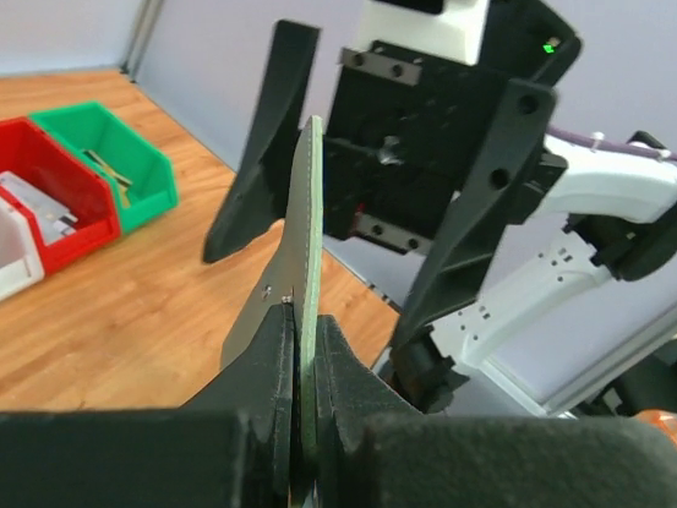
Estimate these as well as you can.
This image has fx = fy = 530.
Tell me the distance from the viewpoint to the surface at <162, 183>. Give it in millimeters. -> 726 mm
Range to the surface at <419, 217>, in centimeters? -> 27.0 cm
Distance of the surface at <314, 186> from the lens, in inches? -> 5.5 in
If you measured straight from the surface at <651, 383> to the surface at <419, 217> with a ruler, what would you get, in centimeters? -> 248.7 cm
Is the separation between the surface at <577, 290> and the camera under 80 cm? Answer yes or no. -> yes
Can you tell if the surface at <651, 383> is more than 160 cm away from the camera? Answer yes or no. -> yes
